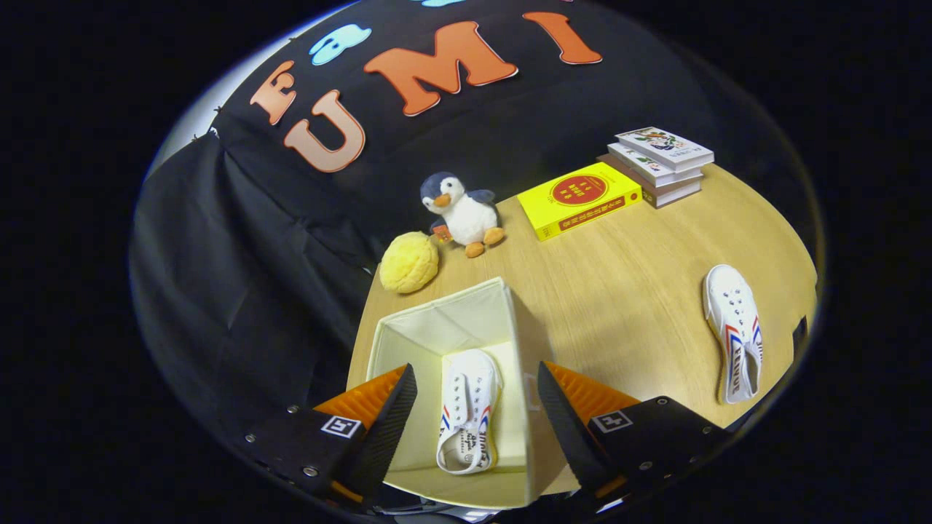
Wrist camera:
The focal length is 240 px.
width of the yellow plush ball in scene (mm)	136
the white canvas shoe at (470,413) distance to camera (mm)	289
